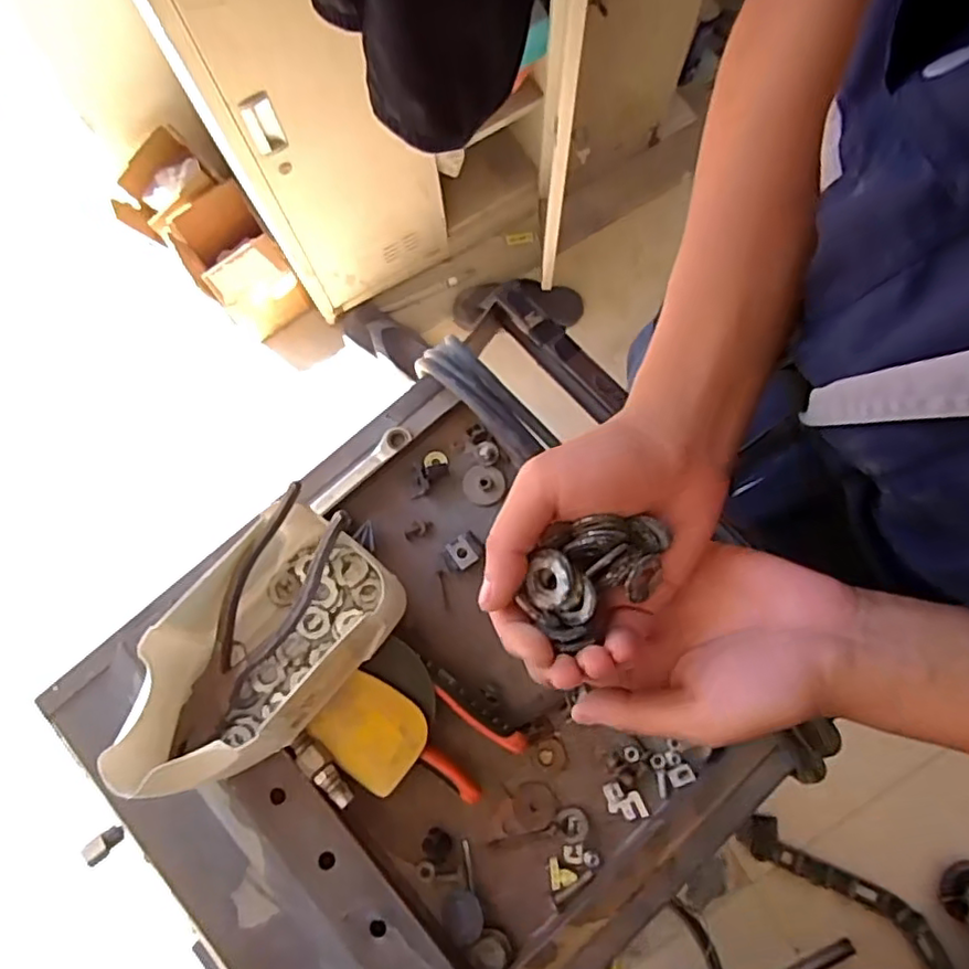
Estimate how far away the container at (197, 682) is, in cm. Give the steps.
Endpoints: (353, 539), (119, 797)
True size: about 21.2 cm
Size in the image = sqrt((353 - 119)^2 + (797 - 539)^2) = 348 px
Focal length: about 680 px
Depth = focal length * true size / size in the image = 680 * 21.2 / 348 = 41.4 cm
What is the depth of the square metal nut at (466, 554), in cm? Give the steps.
Endpoints: (447, 567), (482, 542)
True size: about 3.0 cm
Size in the image = sqrt((482 - 447)^2 + (567 - 542)^2) = 43 px
Depth = focal length * true size / size in the image = 680 * 3.0 / 43 = 47.4 cm
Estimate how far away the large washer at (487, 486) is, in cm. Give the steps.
Endpoints: (462, 486), (507, 486)
True size: about 3.4 cm
Size in the image = 507 - 462 = 45 px
Depth = focal length * true size / size in the image = 680 * 3.4 / 45 = 51.4 cm
